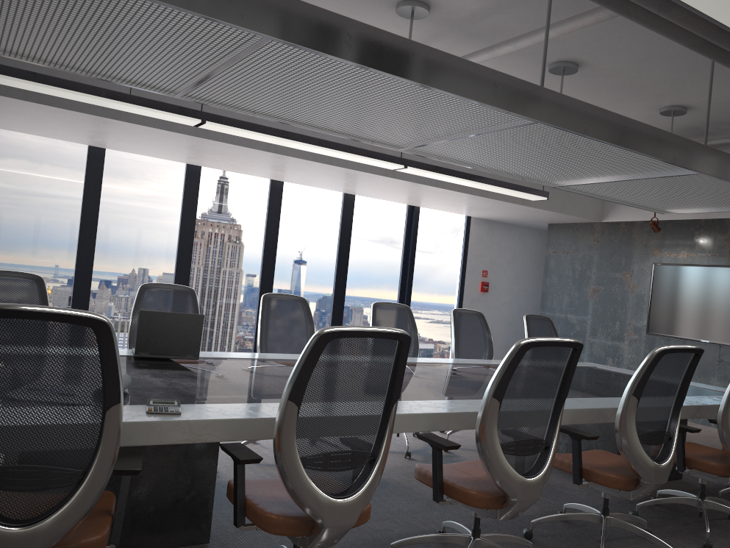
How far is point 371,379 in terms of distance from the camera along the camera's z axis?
7.94 feet

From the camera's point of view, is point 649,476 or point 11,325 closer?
point 11,325

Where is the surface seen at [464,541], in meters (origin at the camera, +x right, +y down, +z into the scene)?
(0.47, 1.25, 3.06)

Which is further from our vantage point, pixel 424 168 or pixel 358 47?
pixel 424 168

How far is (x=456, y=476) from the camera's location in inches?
120

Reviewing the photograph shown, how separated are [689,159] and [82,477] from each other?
13.5 ft

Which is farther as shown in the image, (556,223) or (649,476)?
(556,223)

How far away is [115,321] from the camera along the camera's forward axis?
7782 mm

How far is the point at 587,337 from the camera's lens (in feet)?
31.2

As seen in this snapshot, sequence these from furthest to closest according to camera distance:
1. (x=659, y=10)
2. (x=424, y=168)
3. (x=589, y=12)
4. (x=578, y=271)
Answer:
(x=578, y=271) > (x=424, y=168) > (x=589, y=12) > (x=659, y=10)

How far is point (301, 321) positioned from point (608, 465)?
2.47 metres

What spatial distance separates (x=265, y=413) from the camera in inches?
103

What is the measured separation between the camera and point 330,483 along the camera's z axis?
237 cm

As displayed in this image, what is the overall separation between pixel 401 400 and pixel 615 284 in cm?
682

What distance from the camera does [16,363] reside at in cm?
184

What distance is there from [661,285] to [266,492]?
729 cm

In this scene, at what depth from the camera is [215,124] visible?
525 centimetres

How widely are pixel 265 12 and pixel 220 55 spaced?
1.55ft

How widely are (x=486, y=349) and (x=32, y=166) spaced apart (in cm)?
531

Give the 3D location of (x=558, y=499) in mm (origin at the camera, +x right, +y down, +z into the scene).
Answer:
(1292, 1508, 4353)

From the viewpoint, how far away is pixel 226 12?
8.59 feet

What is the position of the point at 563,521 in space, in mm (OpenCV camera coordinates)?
(1200, 1493, 3938)

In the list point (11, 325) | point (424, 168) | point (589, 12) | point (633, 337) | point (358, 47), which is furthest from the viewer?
point (633, 337)
